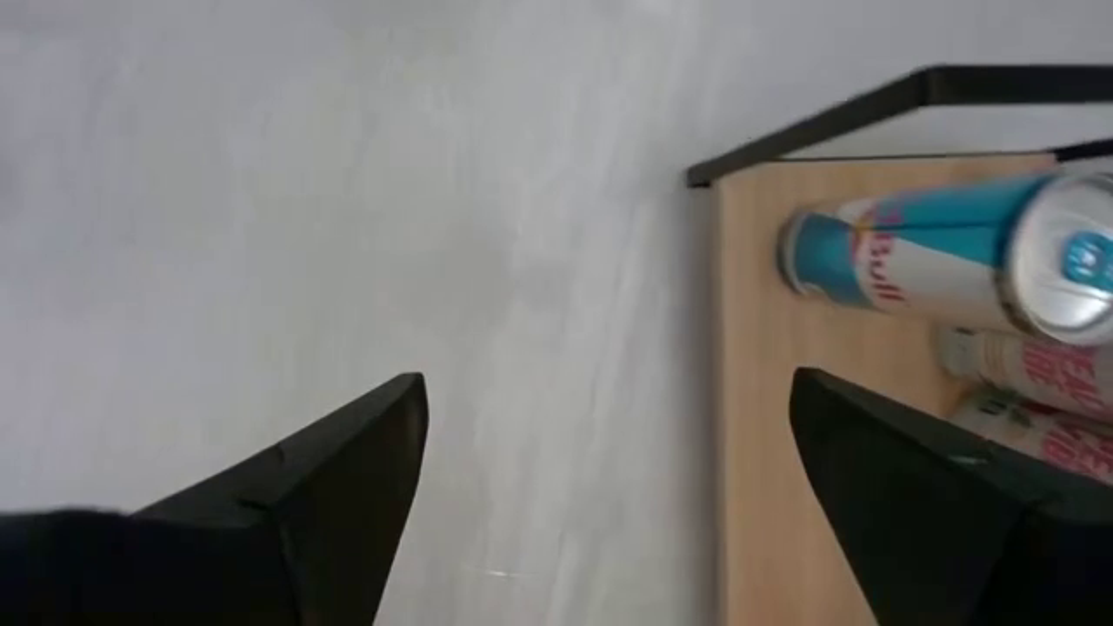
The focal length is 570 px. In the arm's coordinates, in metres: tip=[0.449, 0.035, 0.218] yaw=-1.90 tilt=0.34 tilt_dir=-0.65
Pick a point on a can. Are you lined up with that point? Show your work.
Can: at (983, 254)
Going straight down, the gripper lands at: (529, 332)
Offset right in the picture ~ 0.128 m
Offset up in the picture ~ 0.035 m
Picture right, in the arm's axes = (cos(yaw), sin(yaw)) = (cos(-1.90), sin(-1.90)) = (-0.323, -0.946)
Picture up, in the arm's axes = (-sin(yaw), cos(yaw)) = (0.946, -0.323)
Move = offset right * picture right + offset up * picture up = 0.128 * (-0.323, -0.946) + 0.035 * (0.946, -0.323) = (-0.008, -0.132) m
Goal = tip + move = (0.449, 0.035) + (-0.008, -0.132) = (0.441, -0.097) m
Distance to move = sqrt((-0.008)**2 + (-0.132)**2) = 0.132 m
Lined up (within 0.02 m)? 0.132 >= 0.02, so no
